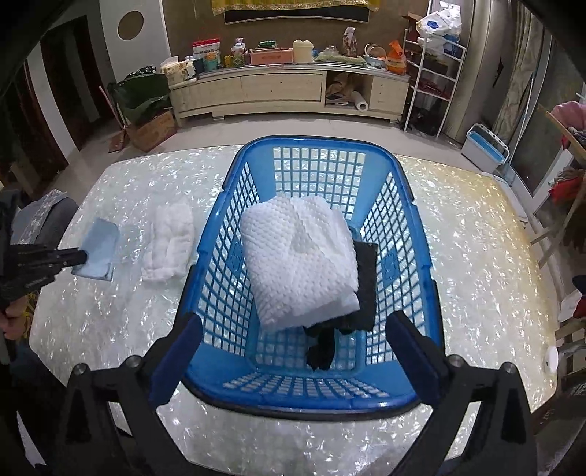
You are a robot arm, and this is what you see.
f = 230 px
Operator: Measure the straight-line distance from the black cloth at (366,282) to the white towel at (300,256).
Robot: 7.1 cm
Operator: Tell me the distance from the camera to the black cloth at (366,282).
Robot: 20.1 cm
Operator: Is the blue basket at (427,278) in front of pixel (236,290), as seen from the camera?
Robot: yes
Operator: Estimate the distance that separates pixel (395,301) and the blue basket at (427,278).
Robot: 5.4 cm
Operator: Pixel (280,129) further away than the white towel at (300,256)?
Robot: yes
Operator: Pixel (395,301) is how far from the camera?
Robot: 19.3 cm
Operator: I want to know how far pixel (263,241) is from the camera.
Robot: 20.0 cm
